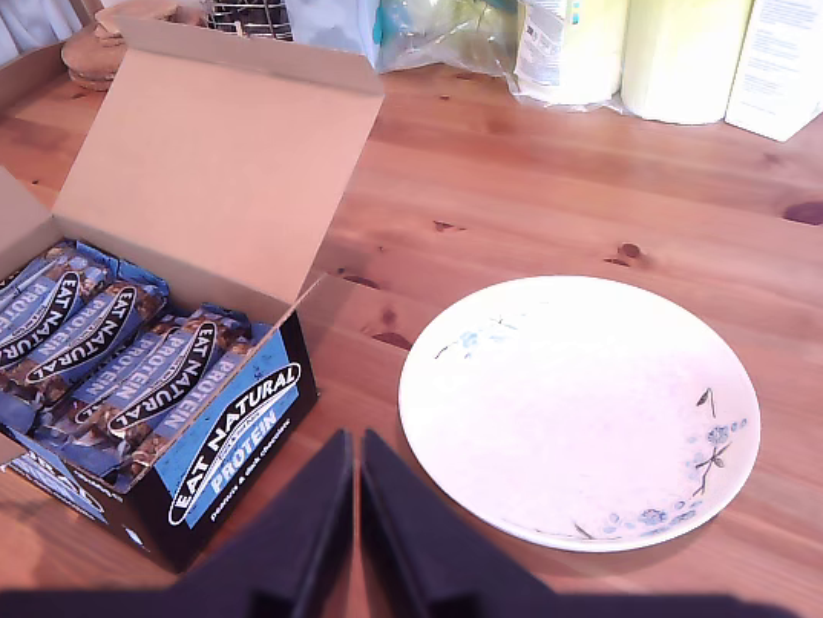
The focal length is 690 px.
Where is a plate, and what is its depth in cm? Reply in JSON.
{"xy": [573, 408], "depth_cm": 42.5}
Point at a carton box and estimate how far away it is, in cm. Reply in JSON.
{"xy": [209, 175], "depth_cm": 46.9}
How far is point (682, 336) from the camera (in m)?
0.423
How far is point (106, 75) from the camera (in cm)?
87.4
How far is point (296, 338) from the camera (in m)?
0.408
